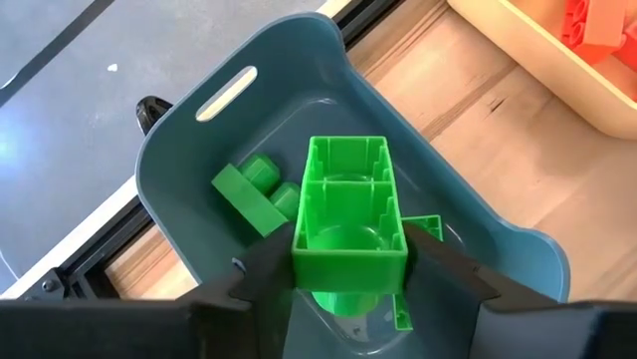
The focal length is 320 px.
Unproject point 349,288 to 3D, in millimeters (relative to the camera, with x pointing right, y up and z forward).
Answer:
(8, -29, 89)

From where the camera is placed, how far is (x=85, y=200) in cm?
119.8

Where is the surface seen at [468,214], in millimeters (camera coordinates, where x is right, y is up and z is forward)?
(94, -21, 204)

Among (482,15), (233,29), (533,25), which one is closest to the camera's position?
(533,25)

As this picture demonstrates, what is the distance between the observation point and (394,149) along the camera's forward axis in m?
0.230

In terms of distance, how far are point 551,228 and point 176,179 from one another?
0.829ft

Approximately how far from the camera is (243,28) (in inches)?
46.11

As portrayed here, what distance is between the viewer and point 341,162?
12.2cm

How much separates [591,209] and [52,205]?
1581 millimetres

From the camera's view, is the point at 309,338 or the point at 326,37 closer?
the point at 326,37

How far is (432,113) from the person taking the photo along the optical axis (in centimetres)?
23.7

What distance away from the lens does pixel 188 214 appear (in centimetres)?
21.5

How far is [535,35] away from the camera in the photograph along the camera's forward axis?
0.185 metres

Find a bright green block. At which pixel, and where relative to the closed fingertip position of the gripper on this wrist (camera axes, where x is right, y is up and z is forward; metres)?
[348, 224], offset (-0.001, 0.005, -0.003)

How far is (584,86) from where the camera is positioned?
18.6 centimetres

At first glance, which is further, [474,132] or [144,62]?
[144,62]

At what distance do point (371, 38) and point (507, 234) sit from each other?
0.568 feet

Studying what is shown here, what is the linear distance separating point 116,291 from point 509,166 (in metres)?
0.315
